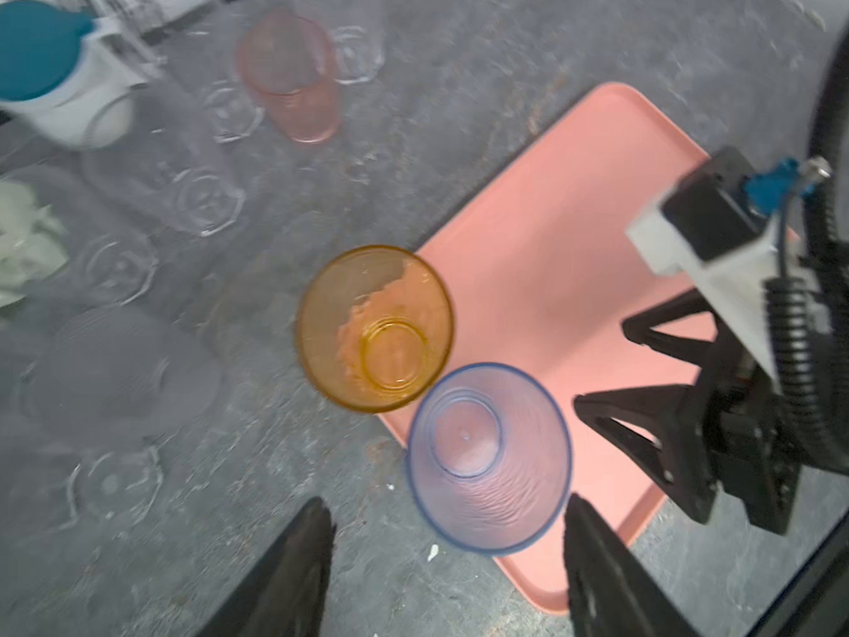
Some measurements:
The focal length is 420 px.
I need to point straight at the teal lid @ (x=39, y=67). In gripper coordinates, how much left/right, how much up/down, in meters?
Move 0.308 meters to the left and 0.076 meters up.
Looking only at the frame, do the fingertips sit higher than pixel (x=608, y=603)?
Yes.
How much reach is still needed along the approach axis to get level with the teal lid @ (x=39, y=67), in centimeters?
29.7 centimeters ahead.
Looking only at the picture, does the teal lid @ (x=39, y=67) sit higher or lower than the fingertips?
In the picture, the teal lid @ (x=39, y=67) appears higher than the fingertips.
